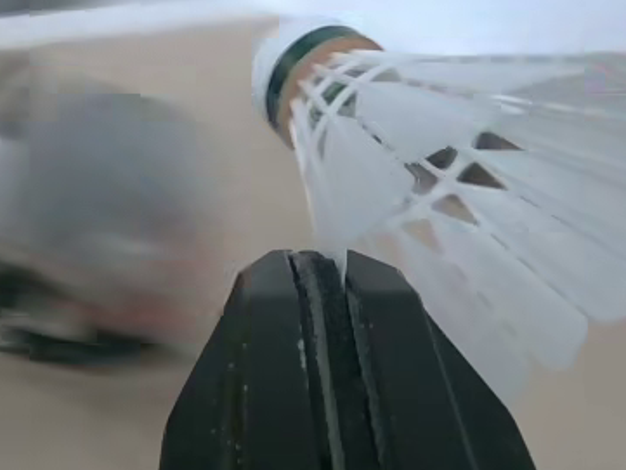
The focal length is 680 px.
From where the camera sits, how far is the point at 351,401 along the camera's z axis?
6.5 cm

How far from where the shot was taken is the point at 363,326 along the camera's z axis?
72 mm

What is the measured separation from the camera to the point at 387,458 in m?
0.060

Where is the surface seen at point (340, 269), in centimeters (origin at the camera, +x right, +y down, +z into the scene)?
(0.3, 0.4, 8.6)

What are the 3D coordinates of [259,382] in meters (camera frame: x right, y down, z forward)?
(-0.005, 0.014, 0.064)

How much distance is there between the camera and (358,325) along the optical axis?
7.3 centimetres

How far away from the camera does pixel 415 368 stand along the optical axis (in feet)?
0.223

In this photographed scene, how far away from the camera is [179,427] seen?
0.212 ft

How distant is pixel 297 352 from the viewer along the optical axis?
0.068 metres

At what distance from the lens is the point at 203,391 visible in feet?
0.221

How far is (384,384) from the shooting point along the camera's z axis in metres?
0.065
